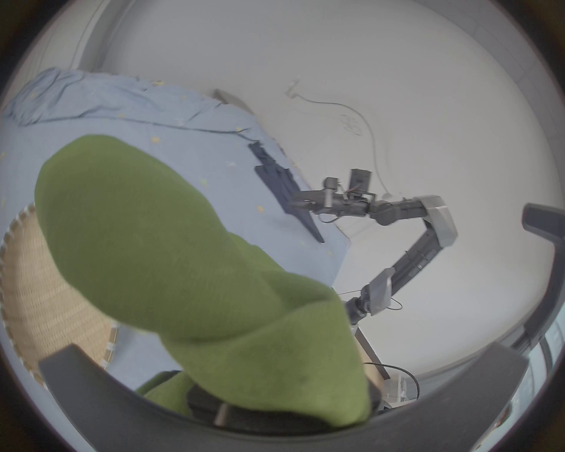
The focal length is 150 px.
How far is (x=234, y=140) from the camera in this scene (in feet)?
2.701

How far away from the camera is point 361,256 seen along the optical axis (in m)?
1.040

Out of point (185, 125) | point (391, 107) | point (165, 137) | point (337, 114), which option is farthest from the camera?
point (337, 114)

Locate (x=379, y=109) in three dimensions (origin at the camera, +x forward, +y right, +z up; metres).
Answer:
(0.763, 0.666, 0.794)

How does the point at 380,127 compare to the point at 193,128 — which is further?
the point at 380,127

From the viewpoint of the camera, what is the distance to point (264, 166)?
2.799 feet

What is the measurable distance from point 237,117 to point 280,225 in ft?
2.627

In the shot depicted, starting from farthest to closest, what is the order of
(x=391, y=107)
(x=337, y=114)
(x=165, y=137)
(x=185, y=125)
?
(x=337, y=114) > (x=391, y=107) > (x=185, y=125) > (x=165, y=137)

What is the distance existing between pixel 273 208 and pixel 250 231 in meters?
0.227

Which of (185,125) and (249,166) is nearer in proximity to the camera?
(185,125)

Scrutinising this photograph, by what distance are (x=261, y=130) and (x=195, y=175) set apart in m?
1.069

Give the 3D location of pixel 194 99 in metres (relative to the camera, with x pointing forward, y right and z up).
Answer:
(0.591, -0.466, 0.679)

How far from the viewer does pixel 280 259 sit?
54.7 cm

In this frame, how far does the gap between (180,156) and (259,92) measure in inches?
51.26

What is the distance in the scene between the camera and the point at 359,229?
1021 mm

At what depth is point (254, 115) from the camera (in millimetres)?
1253

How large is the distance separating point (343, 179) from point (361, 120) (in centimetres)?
45.4

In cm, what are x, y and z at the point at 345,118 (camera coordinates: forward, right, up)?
(90.7, 45.6, 77.4)

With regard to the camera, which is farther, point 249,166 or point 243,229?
point 249,166

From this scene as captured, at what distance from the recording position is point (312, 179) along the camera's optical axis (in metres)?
1.139

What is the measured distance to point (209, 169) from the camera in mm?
527

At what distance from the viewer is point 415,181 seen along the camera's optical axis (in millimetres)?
755

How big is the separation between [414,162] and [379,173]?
25.1 cm
